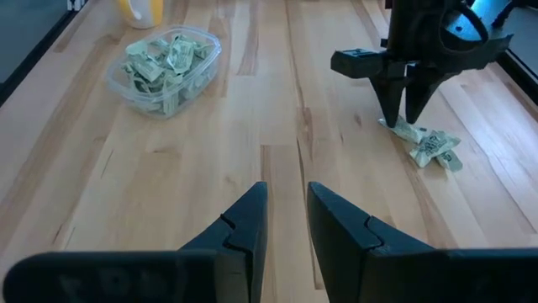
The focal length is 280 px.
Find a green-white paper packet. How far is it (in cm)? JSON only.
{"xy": [440, 142], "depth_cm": 31.6}
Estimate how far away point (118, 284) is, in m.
0.036
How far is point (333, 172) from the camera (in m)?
0.302
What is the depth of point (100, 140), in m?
0.310
